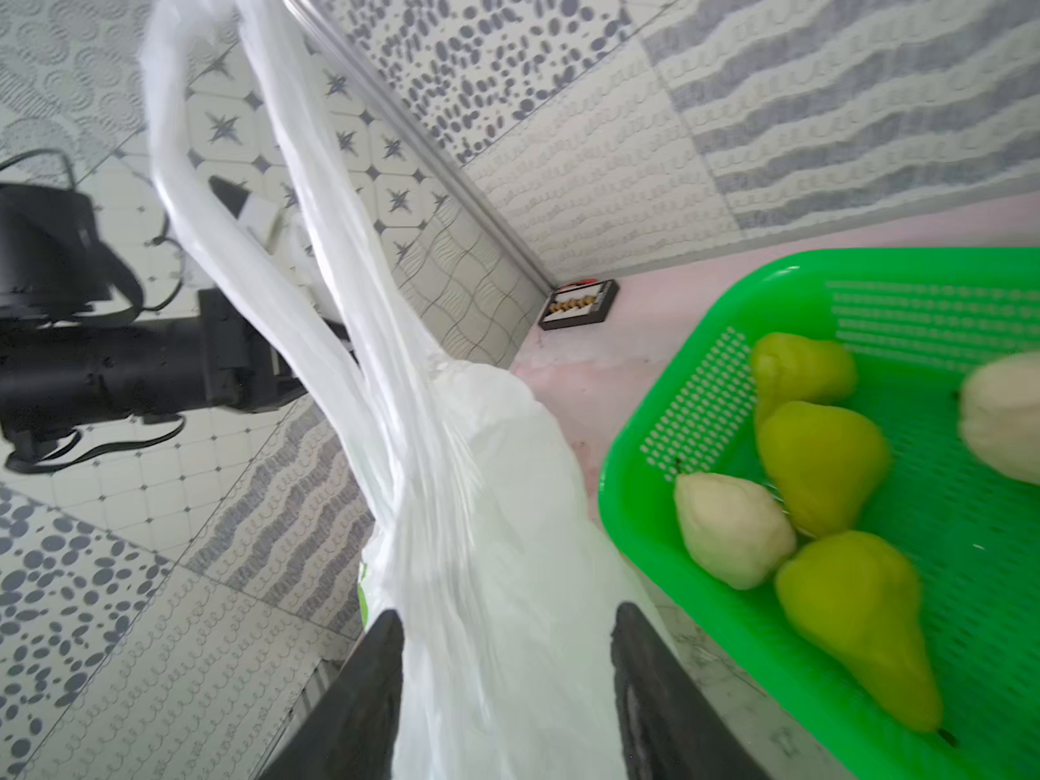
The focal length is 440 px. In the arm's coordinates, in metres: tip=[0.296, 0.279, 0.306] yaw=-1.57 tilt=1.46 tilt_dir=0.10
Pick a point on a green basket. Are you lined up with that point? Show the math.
Green basket: pixel (661, 432)
Going straight down, the gripper lands: below the image
Error right in the image ~ 0.003 m
Error up in the image ~ 0.235 m
Image right, in the arm's axes = (cos(yaw), sin(yaw)) = (cos(-1.57), sin(-1.57)) = (0.001, -1.000)
Image up, in the arm's axes = (-sin(yaw), cos(yaw)) = (1.000, 0.001)
Move = error right * image right + error up * image up = 0.003 * (0.001, -1.000) + 0.235 * (1.000, 0.001) = (0.235, -0.003) m
Goal = tip + move = (0.296, 0.279) + (0.235, -0.003) = (0.531, 0.276) m
Length of the move = sqrt(0.235**2 + (-0.003)**2) = 0.235 m
Lined up (within 0.02 m)? 0.235 >= 0.02, so no
